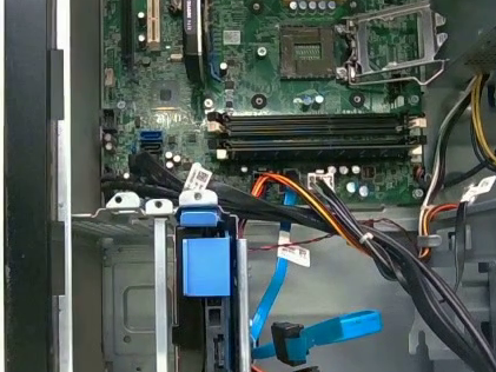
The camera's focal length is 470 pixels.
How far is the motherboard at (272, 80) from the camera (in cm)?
35.5
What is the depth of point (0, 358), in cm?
36.9
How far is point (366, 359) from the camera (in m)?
0.36
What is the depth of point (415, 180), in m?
0.35
